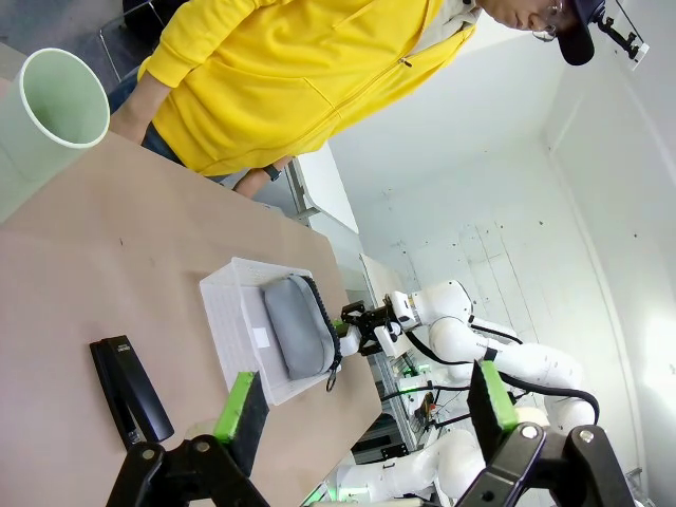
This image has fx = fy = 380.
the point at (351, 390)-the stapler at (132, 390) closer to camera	The stapler at (132, 390)
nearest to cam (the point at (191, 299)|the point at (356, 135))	The point at (191, 299)
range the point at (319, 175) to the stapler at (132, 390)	135 cm
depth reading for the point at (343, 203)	176 cm
